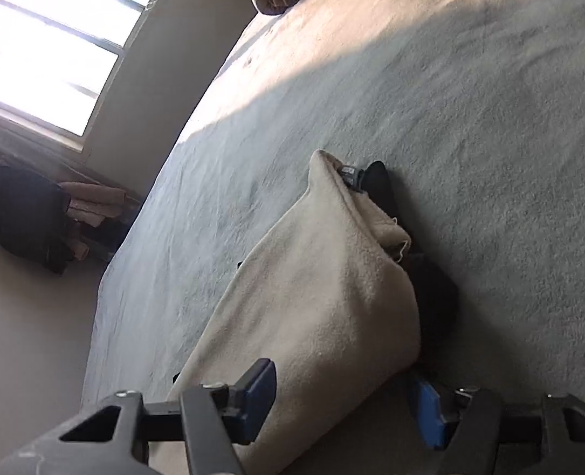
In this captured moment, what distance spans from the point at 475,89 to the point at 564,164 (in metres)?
0.08

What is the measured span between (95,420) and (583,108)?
199mm

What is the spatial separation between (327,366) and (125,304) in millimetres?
982

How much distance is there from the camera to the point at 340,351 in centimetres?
13.4

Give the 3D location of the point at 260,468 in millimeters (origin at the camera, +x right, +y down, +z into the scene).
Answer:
(-16, 98, 151)

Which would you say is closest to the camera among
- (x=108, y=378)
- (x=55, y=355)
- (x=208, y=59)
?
(x=108, y=378)

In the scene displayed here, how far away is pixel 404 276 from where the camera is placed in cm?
12.9

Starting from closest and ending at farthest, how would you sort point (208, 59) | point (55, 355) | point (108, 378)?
point (108, 378)
point (55, 355)
point (208, 59)

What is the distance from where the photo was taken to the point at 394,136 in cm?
24.2

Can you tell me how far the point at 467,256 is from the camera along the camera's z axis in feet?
0.52

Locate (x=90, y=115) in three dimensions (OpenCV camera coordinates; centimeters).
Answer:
(-133.5, -81.6, 231.7)

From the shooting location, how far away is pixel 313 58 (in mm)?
451

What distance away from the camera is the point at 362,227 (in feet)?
0.51

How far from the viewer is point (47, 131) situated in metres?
2.31

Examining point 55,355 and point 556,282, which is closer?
point 556,282

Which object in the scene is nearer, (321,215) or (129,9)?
(321,215)

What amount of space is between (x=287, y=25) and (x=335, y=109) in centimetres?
44.8

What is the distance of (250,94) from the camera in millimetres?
660

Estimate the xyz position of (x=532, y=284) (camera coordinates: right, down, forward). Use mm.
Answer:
(87, 16, 126)

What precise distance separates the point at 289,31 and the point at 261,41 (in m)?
0.23

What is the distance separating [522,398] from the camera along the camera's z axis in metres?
0.11

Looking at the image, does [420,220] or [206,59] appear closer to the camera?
[420,220]

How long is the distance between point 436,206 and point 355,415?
105mm
